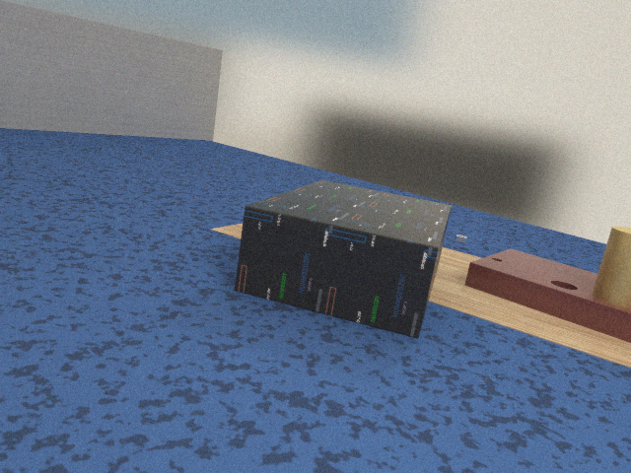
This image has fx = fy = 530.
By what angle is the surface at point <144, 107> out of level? 90 deg
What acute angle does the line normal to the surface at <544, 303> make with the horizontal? 0 deg
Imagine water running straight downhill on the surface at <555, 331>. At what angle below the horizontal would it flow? 0 deg
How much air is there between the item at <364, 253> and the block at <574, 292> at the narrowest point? 1 inch
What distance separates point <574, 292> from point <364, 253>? 8 inches
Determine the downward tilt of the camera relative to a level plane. 14 deg
